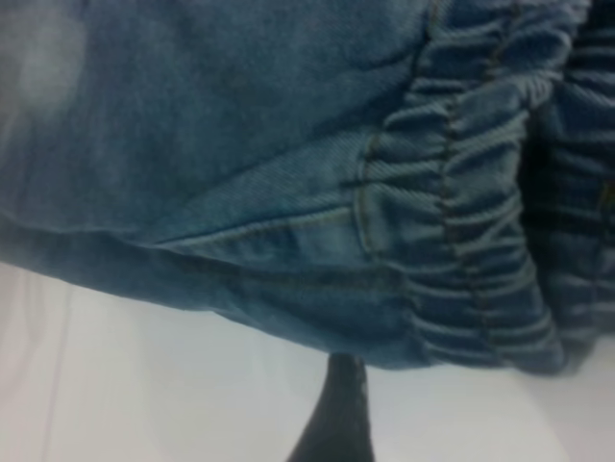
1. Which is farther away in this picture, the spot at (420, 402) or the spot at (48, 368)?
The spot at (48, 368).
2. How far away from the viewer does the spot at (407, 413) sit?
Approx. 8.7 inches.
3. What's the spatial distance between the spot at (420, 402) and the spot at (48, 368)?
Approx. 9.9 inches.
